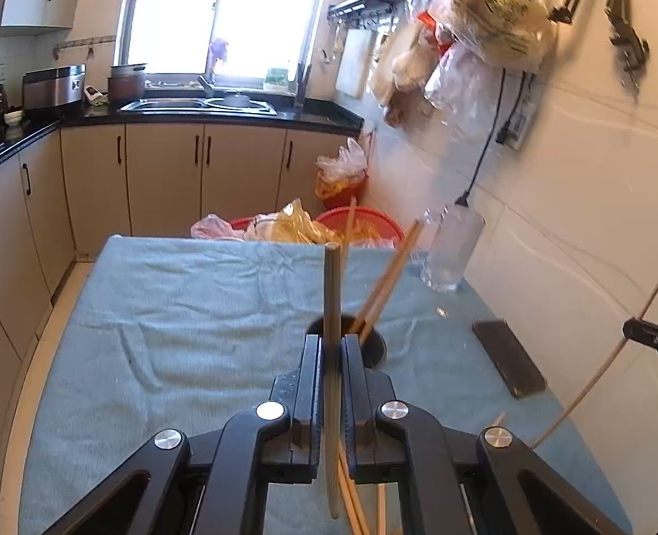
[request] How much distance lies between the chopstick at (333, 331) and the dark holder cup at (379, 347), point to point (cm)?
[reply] 21.7cm.
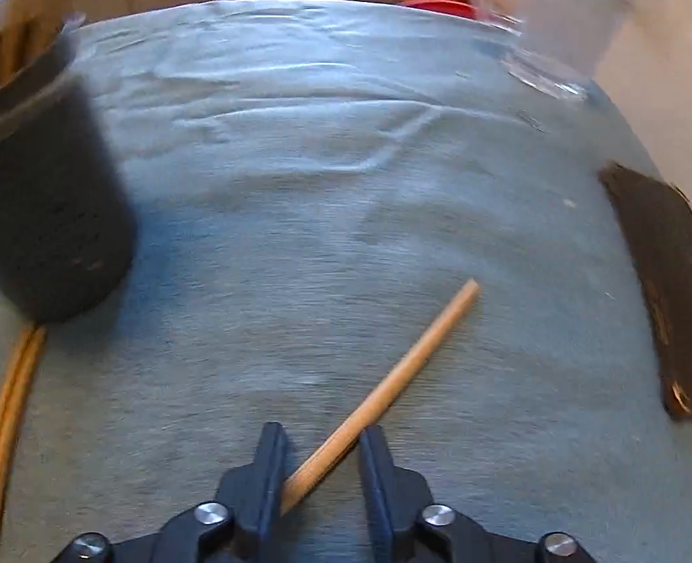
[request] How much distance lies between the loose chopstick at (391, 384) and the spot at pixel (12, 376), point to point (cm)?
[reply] 14.9cm.
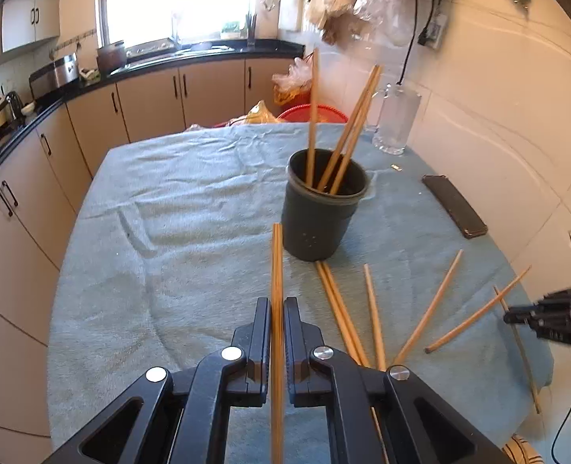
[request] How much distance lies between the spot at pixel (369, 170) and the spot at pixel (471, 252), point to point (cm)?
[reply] 23.4cm.
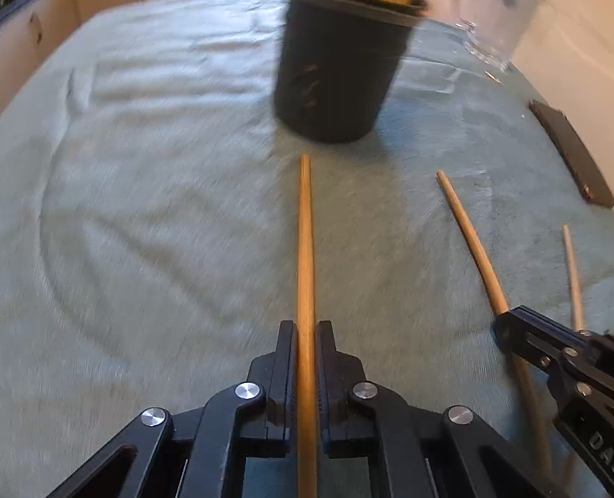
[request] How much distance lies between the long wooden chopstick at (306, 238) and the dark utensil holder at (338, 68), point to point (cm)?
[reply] 9.0cm.
